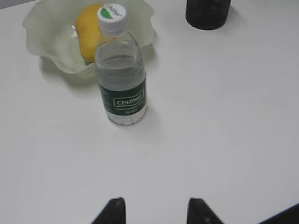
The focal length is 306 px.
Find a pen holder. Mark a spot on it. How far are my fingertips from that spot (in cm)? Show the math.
Where the fingertips would meet: at (154, 219), depth ~ 12.0 cm
Pen holder: at (208, 12), depth ~ 53.6 cm
Ahead = object depth - fingertip depth = 53.6 - 12.0 = 41.6 cm
Right of the fingertips ~ 10.1 cm
Down from the fingertips ~ -25.0 cm
Straight-line distance = sqrt(ahead**2 + right**2 + down**2) = sqrt(41.6**2 + 10.1**2 + (-25.0)**2) = 49.6 cm
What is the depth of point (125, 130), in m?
0.45
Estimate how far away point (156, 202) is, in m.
0.38
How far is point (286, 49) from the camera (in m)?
0.54
